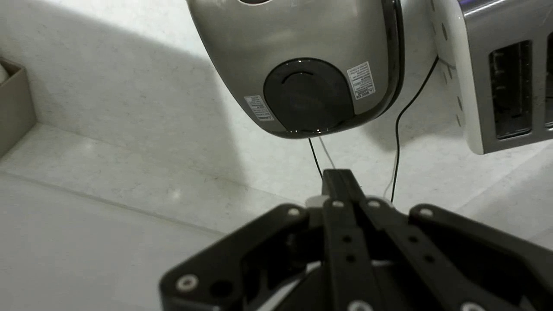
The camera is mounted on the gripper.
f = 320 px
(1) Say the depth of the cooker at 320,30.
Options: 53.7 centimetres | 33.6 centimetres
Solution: 33.6 centimetres
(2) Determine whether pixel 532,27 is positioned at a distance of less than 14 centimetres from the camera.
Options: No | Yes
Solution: No
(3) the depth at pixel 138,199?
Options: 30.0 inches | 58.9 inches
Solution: 30.0 inches
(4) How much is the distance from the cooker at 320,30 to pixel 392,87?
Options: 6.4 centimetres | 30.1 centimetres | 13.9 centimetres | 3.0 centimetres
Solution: 13.9 centimetres
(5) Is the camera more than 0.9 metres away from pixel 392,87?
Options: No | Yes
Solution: No
